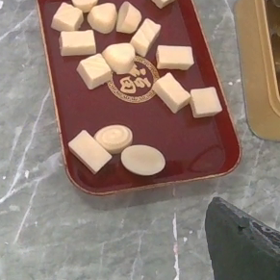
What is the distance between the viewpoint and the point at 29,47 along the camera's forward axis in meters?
0.42

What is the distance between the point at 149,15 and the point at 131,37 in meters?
0.04

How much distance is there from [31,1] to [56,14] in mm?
43

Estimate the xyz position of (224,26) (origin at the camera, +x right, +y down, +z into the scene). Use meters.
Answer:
(0.095, -0.128, 0.482)

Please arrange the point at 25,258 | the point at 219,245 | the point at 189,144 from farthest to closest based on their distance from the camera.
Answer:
the point at 189,144, the point at 25,258, the point at 219,245

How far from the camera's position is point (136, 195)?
0.38m

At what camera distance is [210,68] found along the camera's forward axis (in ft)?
1.42

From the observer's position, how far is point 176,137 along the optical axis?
41.1 cm

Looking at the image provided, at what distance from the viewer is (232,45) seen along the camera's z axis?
47.3 centimetres

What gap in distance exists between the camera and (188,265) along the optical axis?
0.37 metres

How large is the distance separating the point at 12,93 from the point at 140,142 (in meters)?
0.13

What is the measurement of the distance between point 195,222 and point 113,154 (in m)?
0.10

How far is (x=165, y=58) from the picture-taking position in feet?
1.40

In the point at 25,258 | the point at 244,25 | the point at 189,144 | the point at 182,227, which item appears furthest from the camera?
the point at 244,25

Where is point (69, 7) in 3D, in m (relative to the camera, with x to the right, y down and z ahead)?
(-0.072, -0.136, 0.425)

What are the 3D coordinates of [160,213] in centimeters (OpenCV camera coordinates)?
(1.9, 6.7, 38.1)

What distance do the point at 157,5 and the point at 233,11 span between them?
0.09 meters

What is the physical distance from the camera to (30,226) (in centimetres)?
35.0

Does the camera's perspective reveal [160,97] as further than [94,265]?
Yes

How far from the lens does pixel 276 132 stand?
419 millimetres

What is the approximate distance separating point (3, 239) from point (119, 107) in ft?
0.54

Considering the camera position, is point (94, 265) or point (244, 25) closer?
point (94, 265)

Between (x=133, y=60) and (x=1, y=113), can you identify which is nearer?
(x=1, y=113)
